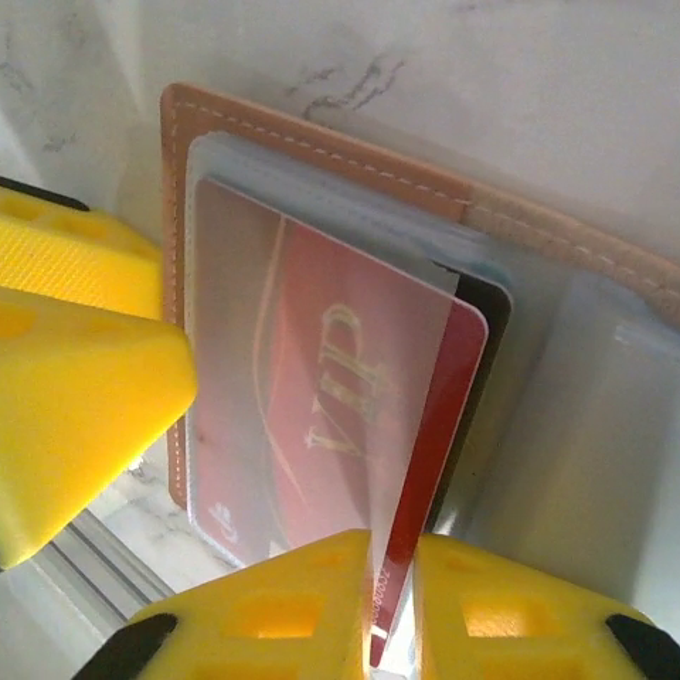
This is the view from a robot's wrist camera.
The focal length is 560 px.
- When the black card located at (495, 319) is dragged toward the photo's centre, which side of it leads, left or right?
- left
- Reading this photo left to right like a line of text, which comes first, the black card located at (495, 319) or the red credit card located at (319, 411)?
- the red credit card
